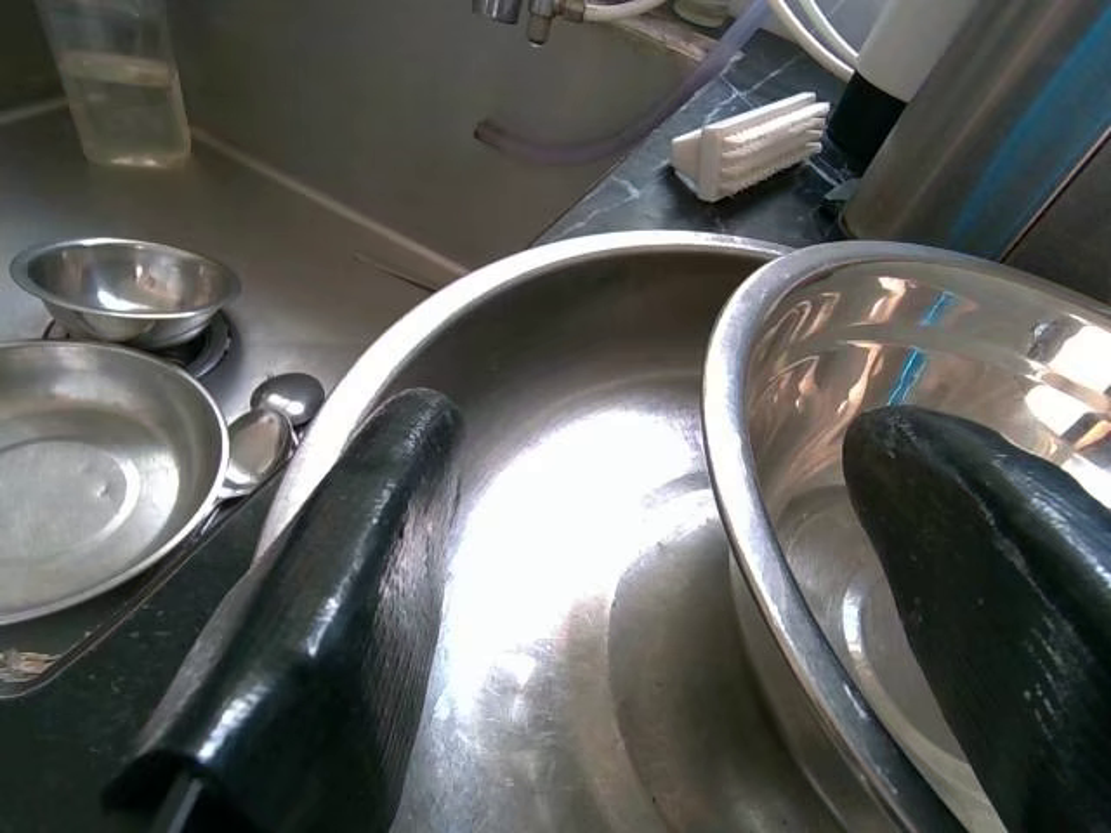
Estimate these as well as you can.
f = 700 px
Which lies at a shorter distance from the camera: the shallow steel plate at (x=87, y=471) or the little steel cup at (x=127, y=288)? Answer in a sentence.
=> Out of the shallow steel plate at (x=87, y=471) and the little steel cup at (x=127, y=288), closest to the camera is the shallow steel plate.
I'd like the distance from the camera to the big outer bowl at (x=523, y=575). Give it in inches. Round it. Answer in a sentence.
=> The distance from the camera to the big outer bowl at (x=523, y=575) is 5 in.
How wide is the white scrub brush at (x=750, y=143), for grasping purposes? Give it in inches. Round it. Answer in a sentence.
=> The physical width of the white scrub brush at (x=750, y=143) comes out to 1 in.
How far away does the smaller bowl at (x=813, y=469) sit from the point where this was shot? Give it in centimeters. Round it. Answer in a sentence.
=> The smaller bowl at (x=813, y=469) is at a depth of 15 cm.
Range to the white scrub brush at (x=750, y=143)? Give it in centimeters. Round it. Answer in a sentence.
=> The white scrub brush at (x=750, y=143) lies at roughly 25 cm from the camera.
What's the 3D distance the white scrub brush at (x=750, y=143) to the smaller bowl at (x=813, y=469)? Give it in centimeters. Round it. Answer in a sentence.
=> Taking depth into account, the white scrub brush at (x=750, y=143) and the smaller bowl at (x=813, y=469) are 14 cm apart.
